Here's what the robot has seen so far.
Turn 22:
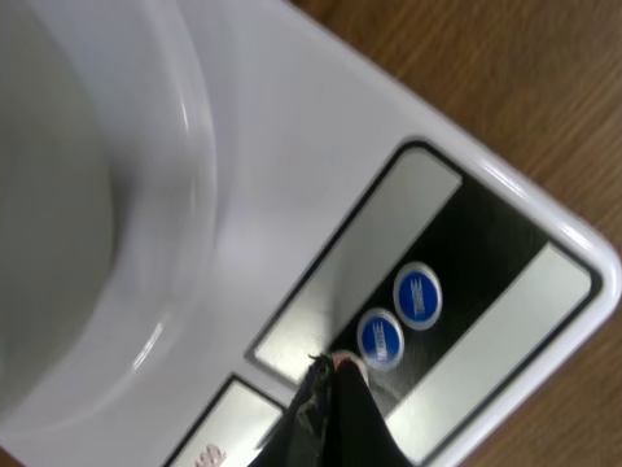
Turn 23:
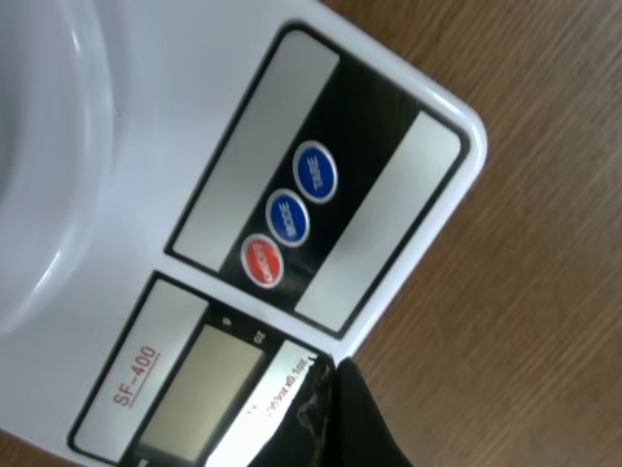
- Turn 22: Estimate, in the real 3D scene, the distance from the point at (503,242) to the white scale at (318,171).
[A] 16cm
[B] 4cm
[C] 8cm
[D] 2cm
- [B] 4cm
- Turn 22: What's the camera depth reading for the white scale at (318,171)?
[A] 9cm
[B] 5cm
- [A] 9cm
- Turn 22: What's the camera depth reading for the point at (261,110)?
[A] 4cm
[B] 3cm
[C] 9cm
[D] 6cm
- [C] 9cm
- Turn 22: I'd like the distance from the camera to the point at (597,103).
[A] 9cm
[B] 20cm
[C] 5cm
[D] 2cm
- [A] 9cm
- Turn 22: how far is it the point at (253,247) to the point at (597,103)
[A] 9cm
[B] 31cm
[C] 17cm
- [A] 9cm
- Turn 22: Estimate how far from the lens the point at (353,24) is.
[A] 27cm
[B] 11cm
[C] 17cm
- [B] 11cm
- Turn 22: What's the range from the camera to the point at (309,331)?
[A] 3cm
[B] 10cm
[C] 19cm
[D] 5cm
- [B] 10cm
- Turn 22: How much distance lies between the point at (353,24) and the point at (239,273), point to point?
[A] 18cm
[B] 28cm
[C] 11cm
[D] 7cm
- [D] 7cm
